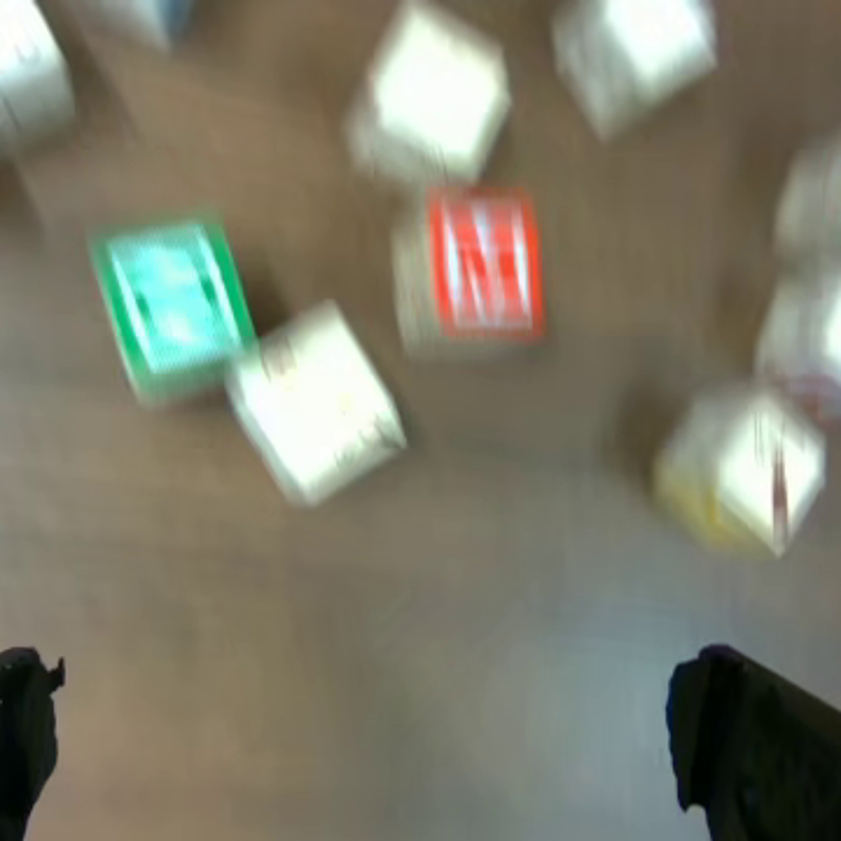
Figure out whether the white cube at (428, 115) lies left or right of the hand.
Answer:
right
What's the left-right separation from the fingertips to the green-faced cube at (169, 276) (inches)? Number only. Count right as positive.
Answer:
-1.8
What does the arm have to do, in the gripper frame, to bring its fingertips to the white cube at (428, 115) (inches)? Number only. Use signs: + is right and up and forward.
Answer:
[0.6, 2.3, 5.6]
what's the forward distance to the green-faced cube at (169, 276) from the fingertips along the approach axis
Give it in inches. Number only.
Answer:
4.0
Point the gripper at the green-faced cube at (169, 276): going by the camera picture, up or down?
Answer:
up
